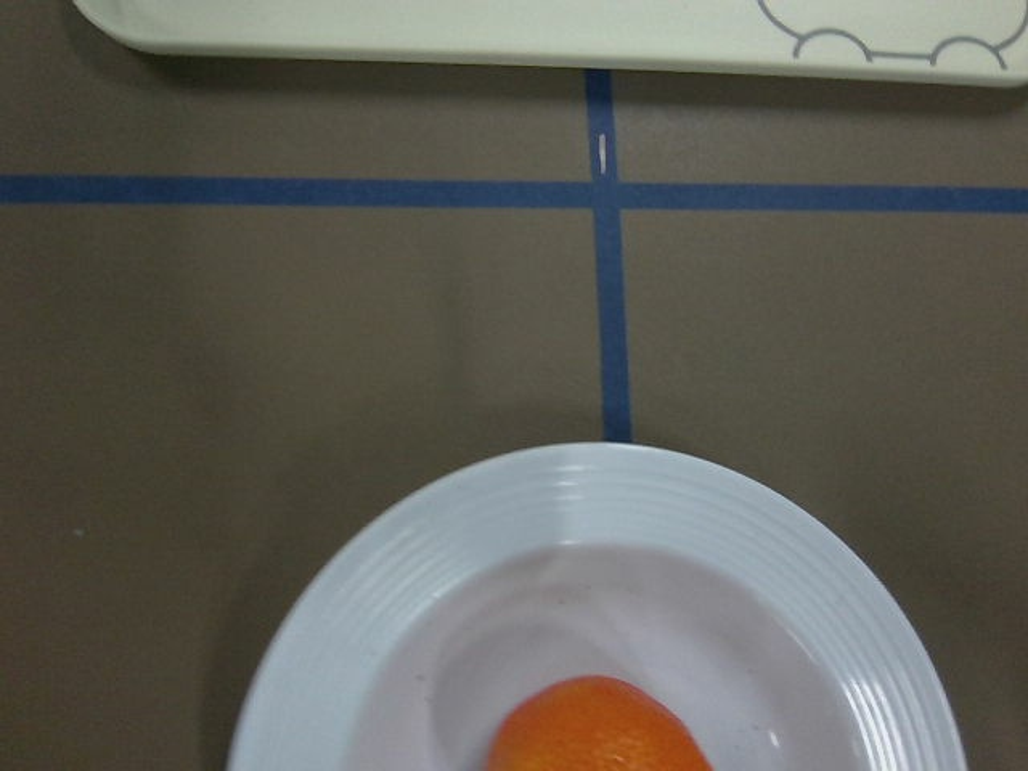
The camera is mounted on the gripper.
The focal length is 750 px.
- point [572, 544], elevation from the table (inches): 1.3
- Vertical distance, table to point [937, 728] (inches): 1.4
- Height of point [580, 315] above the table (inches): 0.0
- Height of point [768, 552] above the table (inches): 1.4
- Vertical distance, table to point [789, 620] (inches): 1.3
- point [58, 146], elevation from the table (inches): 0.0
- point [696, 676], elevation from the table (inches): 0.7
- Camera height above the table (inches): 10.2
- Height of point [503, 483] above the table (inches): 1.5
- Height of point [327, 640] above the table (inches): 1.5
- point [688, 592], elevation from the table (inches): 1.1
